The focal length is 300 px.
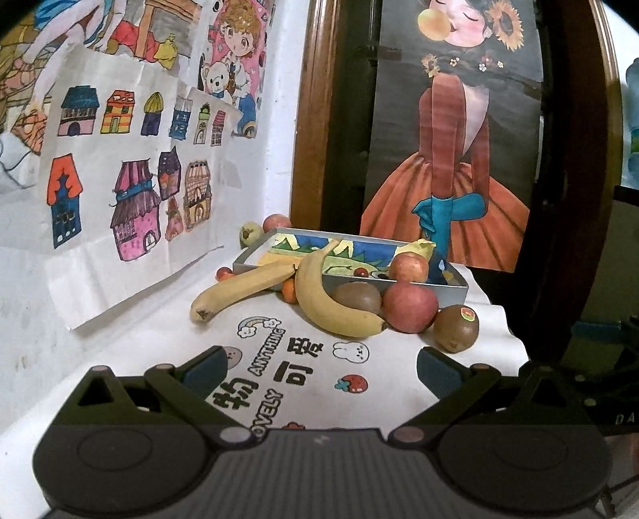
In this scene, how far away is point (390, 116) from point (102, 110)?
81.9 centimetres

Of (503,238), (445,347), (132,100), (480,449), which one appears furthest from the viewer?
(503,238)

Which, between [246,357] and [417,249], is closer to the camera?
[246,357]

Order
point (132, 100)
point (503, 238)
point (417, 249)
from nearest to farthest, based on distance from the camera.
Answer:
point (132, 100) < point (417, 249) < point (503, 238)

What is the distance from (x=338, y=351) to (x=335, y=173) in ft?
2.310

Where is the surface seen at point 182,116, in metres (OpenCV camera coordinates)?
(-0.188, -0.217, 0.326)

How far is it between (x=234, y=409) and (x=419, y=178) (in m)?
0.860

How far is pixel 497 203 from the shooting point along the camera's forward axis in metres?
0.857

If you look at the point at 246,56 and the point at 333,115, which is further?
the point at 333,115

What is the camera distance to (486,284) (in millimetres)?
966

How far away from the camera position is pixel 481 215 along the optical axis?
880 mm

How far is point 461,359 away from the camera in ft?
1.021

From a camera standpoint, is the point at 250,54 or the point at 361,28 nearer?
the point at 250,54

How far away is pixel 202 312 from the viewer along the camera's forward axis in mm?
315

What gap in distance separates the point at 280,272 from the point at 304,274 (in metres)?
0.035

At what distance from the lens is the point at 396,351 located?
32.1cm

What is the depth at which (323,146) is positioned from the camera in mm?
667

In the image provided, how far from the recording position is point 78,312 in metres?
0.206

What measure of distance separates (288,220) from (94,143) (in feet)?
1.657

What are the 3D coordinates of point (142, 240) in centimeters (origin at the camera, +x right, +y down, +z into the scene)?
(-21.1, -4.3, 30.3)

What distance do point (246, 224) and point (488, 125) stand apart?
0.820m

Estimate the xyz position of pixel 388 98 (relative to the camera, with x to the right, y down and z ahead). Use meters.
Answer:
(0.208, -0.556, 0.782)

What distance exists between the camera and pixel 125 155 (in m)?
0.246
